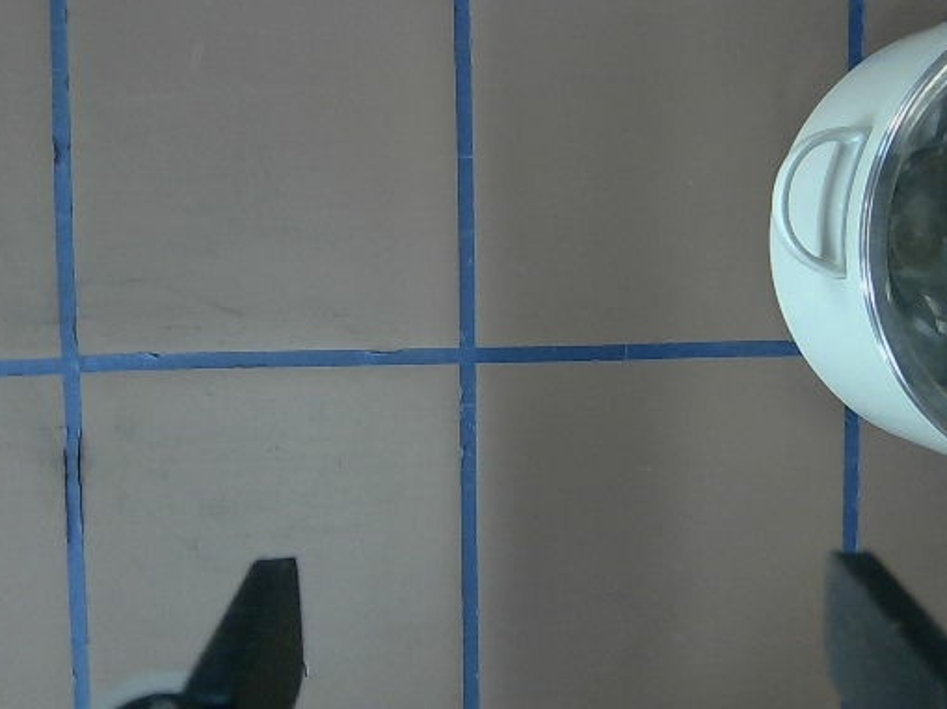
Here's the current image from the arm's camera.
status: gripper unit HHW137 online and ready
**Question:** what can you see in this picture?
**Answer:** a white pot with a clear lid, a brownish surface with strips of tape, and two dark gripper fingers at the bottom.

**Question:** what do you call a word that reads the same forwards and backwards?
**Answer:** it's called a palindrome.

**Question:** How far am I from the pot near (x=838, y=321), measured at the fingertips in centimeters?
**Answer:** 31.9

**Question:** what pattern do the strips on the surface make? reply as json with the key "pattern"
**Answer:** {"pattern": "grid"}

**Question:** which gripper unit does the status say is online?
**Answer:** HHW137

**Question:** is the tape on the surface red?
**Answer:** no, it's blue

